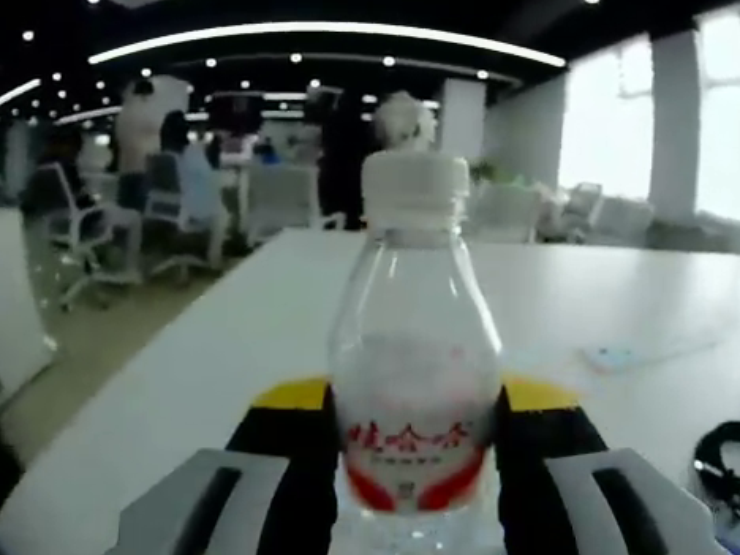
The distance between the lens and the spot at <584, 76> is 2.98 meters.
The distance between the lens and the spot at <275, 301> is 0.41 meters.
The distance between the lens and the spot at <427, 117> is 2.31 meters.
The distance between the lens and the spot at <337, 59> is 4.31 meters.
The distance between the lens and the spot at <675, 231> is 1.60 meters.
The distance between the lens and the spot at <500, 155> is 5.68 meters.
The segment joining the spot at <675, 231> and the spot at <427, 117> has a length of 2.07 meters.
